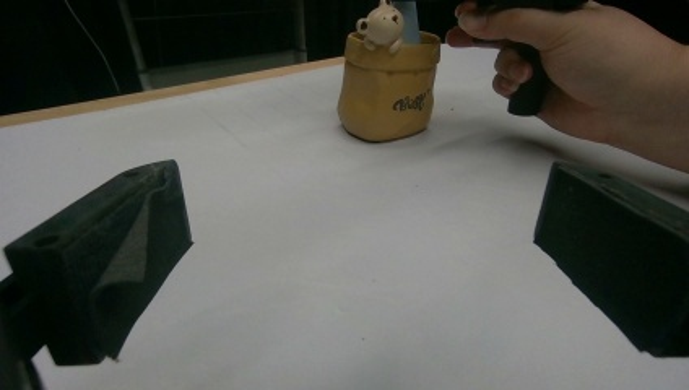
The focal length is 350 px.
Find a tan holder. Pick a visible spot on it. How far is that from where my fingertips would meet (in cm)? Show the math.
Where the fingertips would meet: pixel (360, 180), depth ≈ 10.8 cm
Tan holder: pixel (385, 95), depth ≈ 27.5 cm
Forward = object depth − fingertip depth = 27.5 − 10.8 = 16.7 cm
Right of the fingertips ≈ 2.7 cm
Down from the fingertips ≈ -7.4 cm
Straight-line distance = √(forward² + right² + down²) = √(16.7² + 2.7² + (-7.4)²) = 18.5 cm
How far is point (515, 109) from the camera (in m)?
0.286
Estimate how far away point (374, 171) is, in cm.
26.4
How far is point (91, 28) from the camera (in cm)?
128.9
